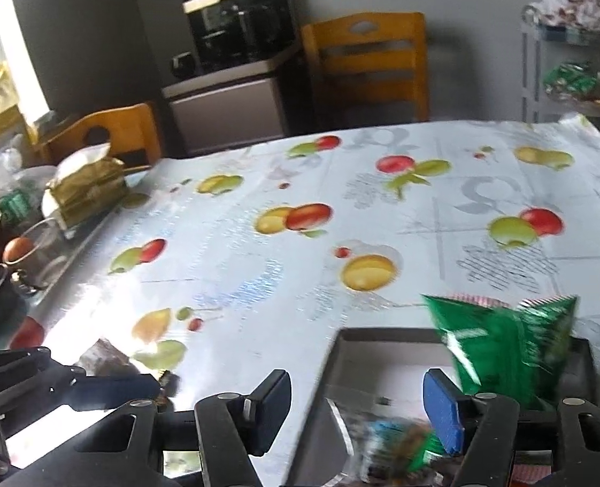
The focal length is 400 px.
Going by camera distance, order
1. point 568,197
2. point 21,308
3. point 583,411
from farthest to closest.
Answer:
point 21,308, point 568,197, point 583,411

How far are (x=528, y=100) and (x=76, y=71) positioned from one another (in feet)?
5.21

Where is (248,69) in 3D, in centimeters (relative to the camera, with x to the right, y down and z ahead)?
(-17.0, -53.7, 114.9)

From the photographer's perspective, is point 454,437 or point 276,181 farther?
point 276,181

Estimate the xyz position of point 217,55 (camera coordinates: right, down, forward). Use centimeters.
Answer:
(-30.2, -65.1, 125.9)

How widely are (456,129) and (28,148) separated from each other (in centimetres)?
97.9

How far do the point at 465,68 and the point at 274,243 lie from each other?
47.35 inches

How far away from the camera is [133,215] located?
2.100 ft

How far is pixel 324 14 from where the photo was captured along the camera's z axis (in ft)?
4.23

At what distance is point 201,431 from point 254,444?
21 mm

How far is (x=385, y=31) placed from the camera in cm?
120.1

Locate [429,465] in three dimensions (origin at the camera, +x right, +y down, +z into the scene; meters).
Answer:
(0.072, 0.128, 0.195)

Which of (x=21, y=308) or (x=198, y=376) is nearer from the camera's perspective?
(x=198, y=376)

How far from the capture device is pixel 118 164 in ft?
2.29

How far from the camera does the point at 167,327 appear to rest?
40.5 cm

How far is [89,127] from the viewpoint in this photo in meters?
0.85

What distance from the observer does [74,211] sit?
637 mm

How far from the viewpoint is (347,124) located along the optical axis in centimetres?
142.7

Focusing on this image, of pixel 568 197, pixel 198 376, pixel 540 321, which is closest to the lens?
pixel 540 321

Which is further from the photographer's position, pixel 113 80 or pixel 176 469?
pixel 113 80

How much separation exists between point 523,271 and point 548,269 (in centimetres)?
2.7

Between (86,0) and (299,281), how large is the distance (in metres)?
1.43

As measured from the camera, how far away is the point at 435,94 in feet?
4.47
